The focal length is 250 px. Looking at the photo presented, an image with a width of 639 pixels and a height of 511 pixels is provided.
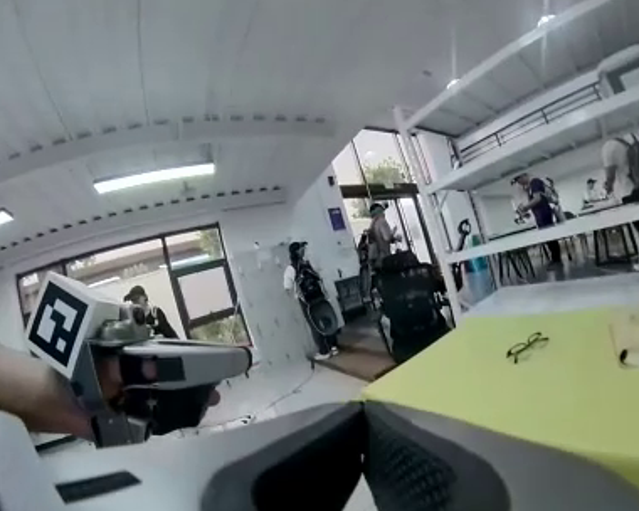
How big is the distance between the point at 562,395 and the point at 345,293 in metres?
4.334

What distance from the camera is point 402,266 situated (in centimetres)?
204.7

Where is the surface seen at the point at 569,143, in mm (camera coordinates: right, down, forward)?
(1276, -638, 903)

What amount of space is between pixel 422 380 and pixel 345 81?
2.643 metres

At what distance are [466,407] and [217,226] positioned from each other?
14.870 feet

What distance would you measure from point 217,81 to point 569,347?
266.1 cm

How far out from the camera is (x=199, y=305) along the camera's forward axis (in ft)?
13.197

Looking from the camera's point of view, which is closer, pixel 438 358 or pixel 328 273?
pixel 438 358

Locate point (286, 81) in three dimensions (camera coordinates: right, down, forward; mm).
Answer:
(-337, -1571, 2108)

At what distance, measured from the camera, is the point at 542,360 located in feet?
1.358

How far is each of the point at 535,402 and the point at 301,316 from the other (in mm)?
3692

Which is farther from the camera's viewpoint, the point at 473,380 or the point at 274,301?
the point at 274,301

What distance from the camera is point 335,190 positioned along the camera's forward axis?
5.217 meters

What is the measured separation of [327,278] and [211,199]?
2.432 m

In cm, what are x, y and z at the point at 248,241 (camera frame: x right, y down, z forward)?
(-121.8, -24.9, 434.6)

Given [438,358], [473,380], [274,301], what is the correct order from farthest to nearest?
[274,301] → [438,358] → [473,380]

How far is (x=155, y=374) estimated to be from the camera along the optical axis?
6.60 inches

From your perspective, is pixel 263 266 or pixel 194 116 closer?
pixel 194 116

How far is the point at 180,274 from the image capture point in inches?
158.51

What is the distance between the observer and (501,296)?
1.376 metres

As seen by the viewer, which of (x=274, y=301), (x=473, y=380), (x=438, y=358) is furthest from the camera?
(x=274, y=301)

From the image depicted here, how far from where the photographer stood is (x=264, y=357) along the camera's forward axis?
3606 mm

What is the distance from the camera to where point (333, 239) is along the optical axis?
4969 mm
